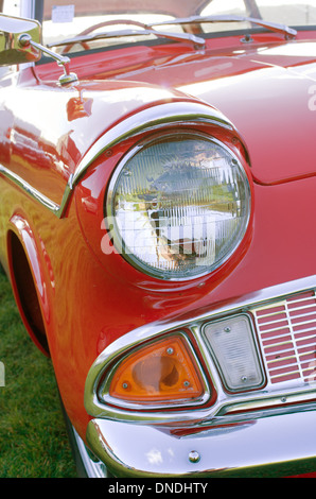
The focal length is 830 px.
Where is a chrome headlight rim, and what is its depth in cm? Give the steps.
Location: (112, 216)
Edge pixels: (139, 271), (207, 134)
Apparent span = √((207 - 139)² + (271 - 134)²) = 153 px
Real span ≈ 17.7 cm
Depth = focal length · real span / apparent span = 830 · 17.7 / 153 = 96.0 cm
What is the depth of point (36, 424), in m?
1.473
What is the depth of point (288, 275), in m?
1.003
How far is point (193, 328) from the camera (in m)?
0.991
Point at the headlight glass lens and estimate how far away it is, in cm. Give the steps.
Location: (178, 206)
Edge pixels: (136, 267), (222, 143)
Apparent span = √((222 - 136)² + (267 - 143)²) = 151 px
Real span ≈ 17.7 cm
Depth = focal length · real span / apparent span = 830 · 17.7 / 151 = 97.3 cm
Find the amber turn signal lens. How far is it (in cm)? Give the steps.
Location: (158, 374)
Edge pixels: (110, 383), (195, 366)
Apparent span = √((195 - 110)² + (383 - 366)²) = 87 px
Real span ≈ 10.5 cm
Depth = focal length · real span / apparent span = 830 · 10.5 / 87 = 100.2 cm
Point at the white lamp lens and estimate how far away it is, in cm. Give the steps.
Location: (234, 353)
Edge pixels: (223, 321), (248, 389)
Apparent span = √((248 - 223)² + (389 - 321)²) = 72 px
Real span ≈ 8.7 cm
Depth = focal length · real span / apparent span = 830 · 8.7 / 72 = 100.3 cm
